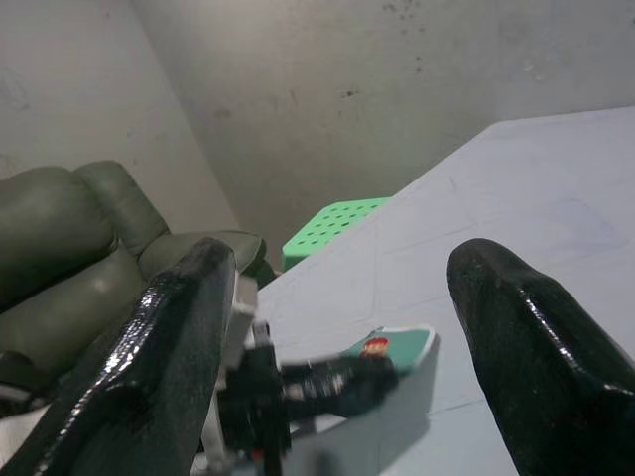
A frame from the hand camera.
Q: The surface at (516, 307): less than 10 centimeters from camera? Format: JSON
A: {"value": true}
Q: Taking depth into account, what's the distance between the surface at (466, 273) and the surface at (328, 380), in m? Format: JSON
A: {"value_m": 0.171}
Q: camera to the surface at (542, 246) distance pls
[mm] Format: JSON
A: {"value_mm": 364}
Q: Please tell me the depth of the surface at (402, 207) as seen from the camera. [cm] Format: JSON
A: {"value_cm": 55.2}
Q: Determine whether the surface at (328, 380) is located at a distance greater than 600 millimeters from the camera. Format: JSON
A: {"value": false}
